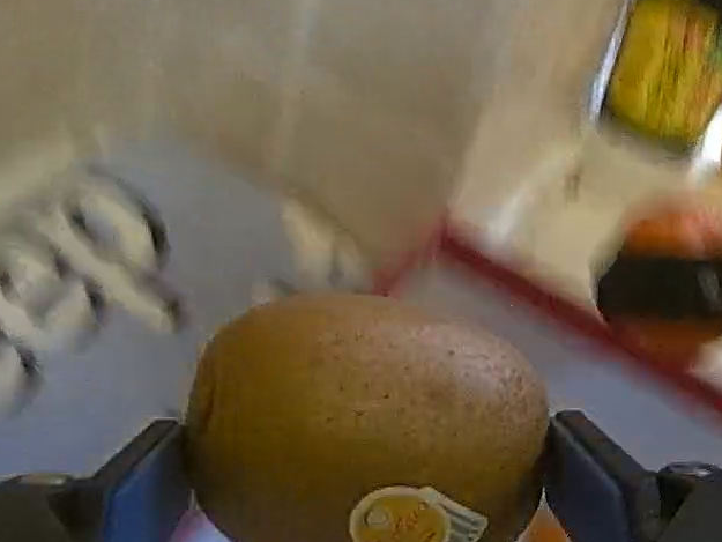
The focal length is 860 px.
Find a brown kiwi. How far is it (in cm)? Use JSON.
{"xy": [320, 401], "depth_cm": 12.6}
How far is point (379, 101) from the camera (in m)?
0.337
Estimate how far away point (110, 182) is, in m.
0.369
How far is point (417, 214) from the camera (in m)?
0.355
